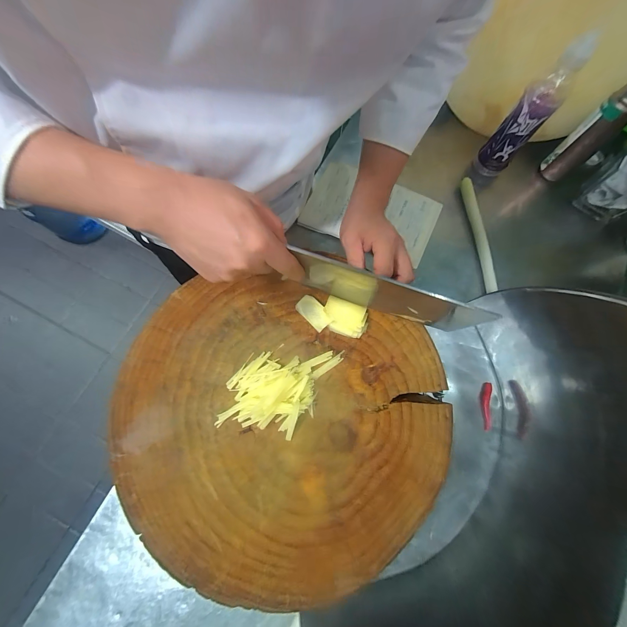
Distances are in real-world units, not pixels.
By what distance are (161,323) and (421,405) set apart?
35.3 centimetres

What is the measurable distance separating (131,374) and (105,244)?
1.34 meters

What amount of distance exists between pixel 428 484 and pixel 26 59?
502mm

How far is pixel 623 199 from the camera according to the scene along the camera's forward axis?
51.4 cm

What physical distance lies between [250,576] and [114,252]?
1.50 meters

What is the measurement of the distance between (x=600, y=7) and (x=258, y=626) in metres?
1.03

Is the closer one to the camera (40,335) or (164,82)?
(164,82)

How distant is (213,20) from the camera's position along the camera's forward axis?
6.58 inches

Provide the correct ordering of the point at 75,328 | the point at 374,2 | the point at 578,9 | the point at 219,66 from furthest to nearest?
the point at 75,328 > the point at 578,9 > the point at 219,66 > the point at 374,2

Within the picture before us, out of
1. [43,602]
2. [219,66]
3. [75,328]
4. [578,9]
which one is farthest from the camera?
[75,328]

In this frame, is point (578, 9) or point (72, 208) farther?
point (578, 9)

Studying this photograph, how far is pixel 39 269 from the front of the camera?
1.35 metres

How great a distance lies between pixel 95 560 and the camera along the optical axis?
0.37m

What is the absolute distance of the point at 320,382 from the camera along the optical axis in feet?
1.11

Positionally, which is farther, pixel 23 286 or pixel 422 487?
pixel 23 286

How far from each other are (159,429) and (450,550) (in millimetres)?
449

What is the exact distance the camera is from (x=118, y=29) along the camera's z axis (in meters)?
0.17

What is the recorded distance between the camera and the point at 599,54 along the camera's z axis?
0.42 metres

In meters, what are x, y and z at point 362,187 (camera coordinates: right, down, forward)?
(0.065, -0.167, 0.350)

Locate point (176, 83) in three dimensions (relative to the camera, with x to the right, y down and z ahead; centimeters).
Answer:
(-10.9, -18.2, 20.9)

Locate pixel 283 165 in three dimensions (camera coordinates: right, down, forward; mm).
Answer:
(-32, -154, 275)

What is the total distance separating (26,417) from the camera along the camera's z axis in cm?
113.4

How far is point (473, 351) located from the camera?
47.8cm
